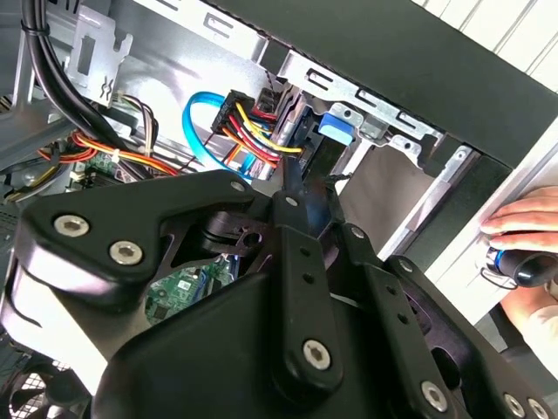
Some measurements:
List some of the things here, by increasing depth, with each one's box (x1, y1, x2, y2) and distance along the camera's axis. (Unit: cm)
1. metal bracket: [135, 0, 269, 63], 13.9 cm
2. metal bracket: [277, 51, 442, 140], 14.7 cm
3. metal bracket: [303, 93, 364, 129], 16.5 cm
4. blue plastic latch: [318, 113, 353, 146], 16.6 cm
5. blue flat cable: [182, 92, 252, 180], 16.9 cm
6. metal bracket: [357, 114, 389, 147], 17.4 cm
7. metal bracket: [378, 146, 473, 260], 17.4 cm
8. metal bracket: [386, 134, 422, 167], 17.4 cm
9. black cable bundle: [22, 0, 153, 180], 18.9 cm
10. metal bracket: [0, 33, 71, 170], 22.8 cm
11. metal bracket: [66, 6, 133, 106], 24.6 cm
12. green circuit board: [85, 153, 133, 183], 32.8 cm
13. black cooling fan: [0, 355, 91, 419], 32.9 cm
14. green circuit board: [146, 257, 234, 325], 40.6 cm

